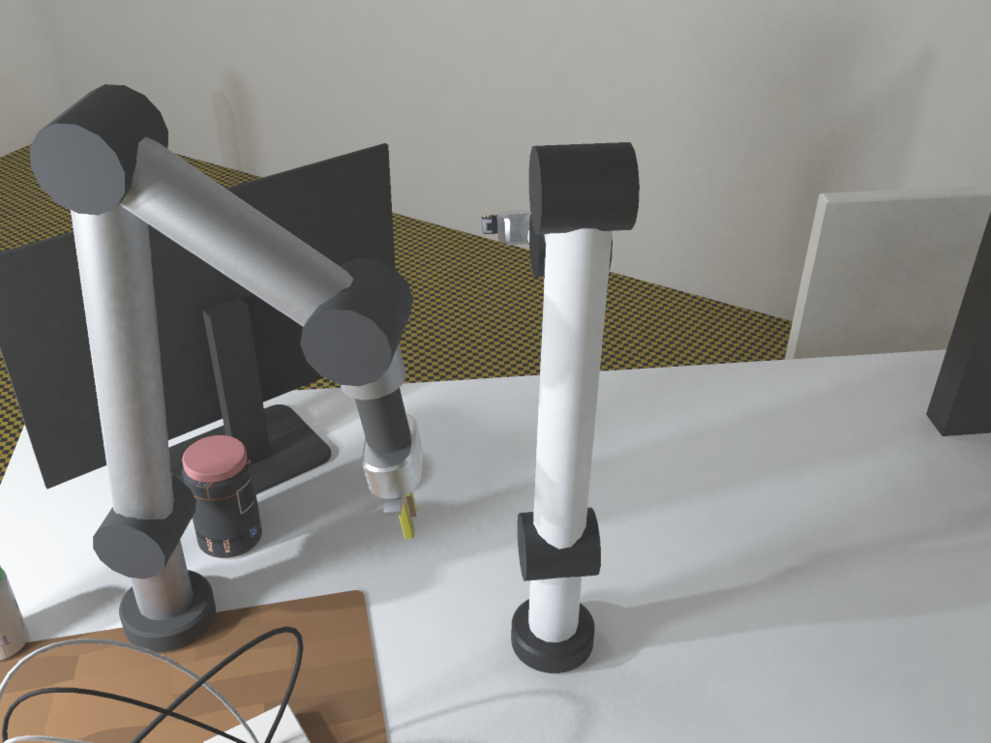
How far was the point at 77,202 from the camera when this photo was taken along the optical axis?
3.017 feet

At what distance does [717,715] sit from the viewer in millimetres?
1211

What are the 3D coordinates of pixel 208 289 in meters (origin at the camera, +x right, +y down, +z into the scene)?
(-0.385, -0.110, 1.391)

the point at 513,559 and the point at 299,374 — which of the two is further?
the point at 299,374

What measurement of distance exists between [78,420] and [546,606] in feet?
2.166

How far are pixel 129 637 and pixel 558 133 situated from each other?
2193 millimetres

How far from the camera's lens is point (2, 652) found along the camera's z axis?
1.252 m

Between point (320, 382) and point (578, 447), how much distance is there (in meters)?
1.790

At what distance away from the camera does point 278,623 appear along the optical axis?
1.314 m

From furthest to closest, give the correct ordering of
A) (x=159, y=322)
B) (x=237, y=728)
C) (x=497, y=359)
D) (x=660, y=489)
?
(x=497, y=359) > (x=660, y=489) > (x=159, y=322) > (x=237, y=728)

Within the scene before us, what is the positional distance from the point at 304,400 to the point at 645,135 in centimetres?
163.4

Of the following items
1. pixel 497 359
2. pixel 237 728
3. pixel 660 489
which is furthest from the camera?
pixel 497 359

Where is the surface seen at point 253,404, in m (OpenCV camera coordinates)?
(-0.351, 0.048, 1.498)

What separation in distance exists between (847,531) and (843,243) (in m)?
0.780

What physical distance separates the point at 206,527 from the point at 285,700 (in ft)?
1.052

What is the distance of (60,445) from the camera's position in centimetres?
136.4

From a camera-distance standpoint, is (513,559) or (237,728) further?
(513,559)

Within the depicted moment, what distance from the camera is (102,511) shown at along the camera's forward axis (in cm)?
148.1

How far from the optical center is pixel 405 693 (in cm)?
123.3

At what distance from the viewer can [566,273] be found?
3.098ft

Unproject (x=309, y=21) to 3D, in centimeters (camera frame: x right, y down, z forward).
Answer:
(-60.0, -112.7, 333.5)

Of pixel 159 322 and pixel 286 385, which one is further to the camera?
pixel 286 385

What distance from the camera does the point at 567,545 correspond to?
1157mm
